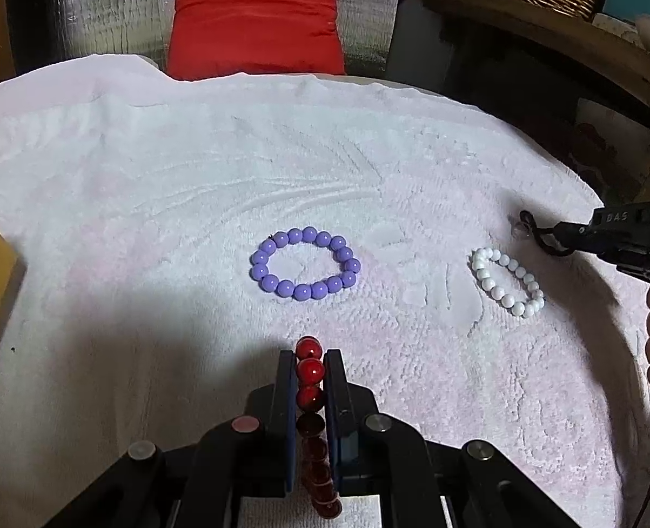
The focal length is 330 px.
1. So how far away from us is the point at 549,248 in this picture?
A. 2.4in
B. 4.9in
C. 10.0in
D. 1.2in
C
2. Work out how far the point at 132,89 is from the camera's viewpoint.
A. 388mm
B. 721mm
A
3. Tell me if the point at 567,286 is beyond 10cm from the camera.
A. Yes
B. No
A
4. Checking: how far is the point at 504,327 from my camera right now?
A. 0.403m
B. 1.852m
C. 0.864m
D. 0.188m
D
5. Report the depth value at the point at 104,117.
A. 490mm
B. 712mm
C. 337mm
C
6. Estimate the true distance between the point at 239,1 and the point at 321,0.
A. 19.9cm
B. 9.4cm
A
